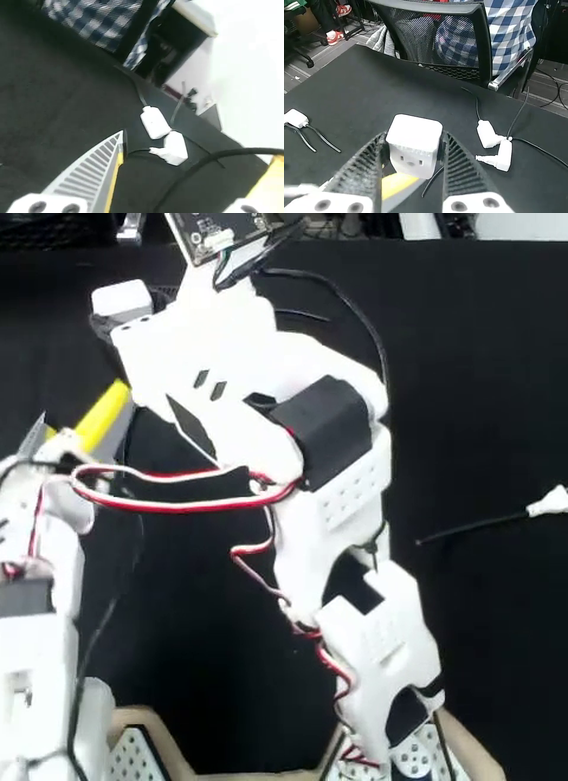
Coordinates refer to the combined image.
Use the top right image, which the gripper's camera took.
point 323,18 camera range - 70.4 inches
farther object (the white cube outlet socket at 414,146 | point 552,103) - Point 552,103
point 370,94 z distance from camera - 20.7 inches
